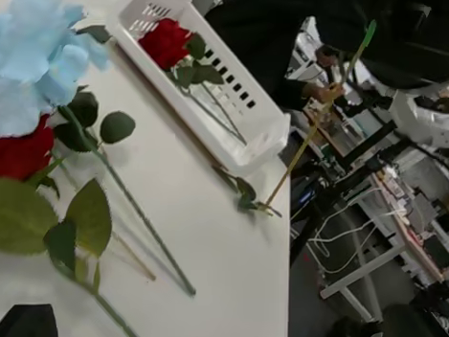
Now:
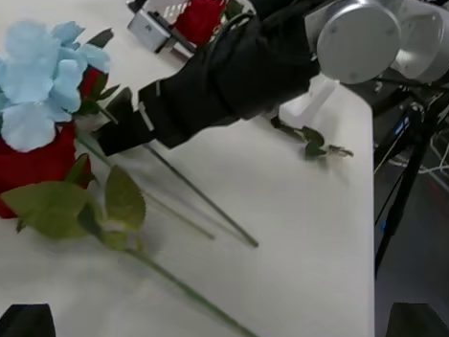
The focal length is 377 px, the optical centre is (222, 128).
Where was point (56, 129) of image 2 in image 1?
[40, 120]
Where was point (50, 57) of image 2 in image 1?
[53, 37]
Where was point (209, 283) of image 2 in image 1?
[147, 331]
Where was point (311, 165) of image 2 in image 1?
[242, 218]
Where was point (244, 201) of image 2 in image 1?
[185, 243]
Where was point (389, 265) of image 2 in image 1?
hidden
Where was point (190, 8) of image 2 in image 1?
[159, 29]
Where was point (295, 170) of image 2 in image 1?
[229, 220]
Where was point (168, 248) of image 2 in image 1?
[110, 283]
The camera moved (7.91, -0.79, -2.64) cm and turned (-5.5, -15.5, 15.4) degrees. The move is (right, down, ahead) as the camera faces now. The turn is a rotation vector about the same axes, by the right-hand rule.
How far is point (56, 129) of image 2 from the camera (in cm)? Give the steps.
Same point in image 1: (40, 120)
Lens distortion: small
With the camera's turn undone = (40, 120) rotated by (5.5, 15.5, -15.4) degrees = (152, 118)
Disparity in x = 152 - 56 = 96 px
Pixels from centre = 152 - 222 = -70 px
Depth = (focal length * move right - pixels from centre * move ahead) / disparity = (377 * 7.91 - (-70) * (-2.64)) / 96 = (2982.07 - 184.8) / 96 = 2797.27 / 96 = 29.1 cm
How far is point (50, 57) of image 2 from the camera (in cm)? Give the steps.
Same point in image 1: (53, 37)
Lens distortion: small
With the camera's turn undone = (53, 37) rotated by (5.5, 15.5, -15.4) degrees = (140, 40)
Disparity in x = 140 - 50 = 90 px
Pixels from centre = 140 - 222 = -82 px
Depth = (focal length * move right - pixels from centre * move ahead) / disparity = (377 * 7.91 - (-82) * (-2.64)) / 90 = (2982.07 - 216.48) / 90 = 2765.59 / 90 = 30.7 cm
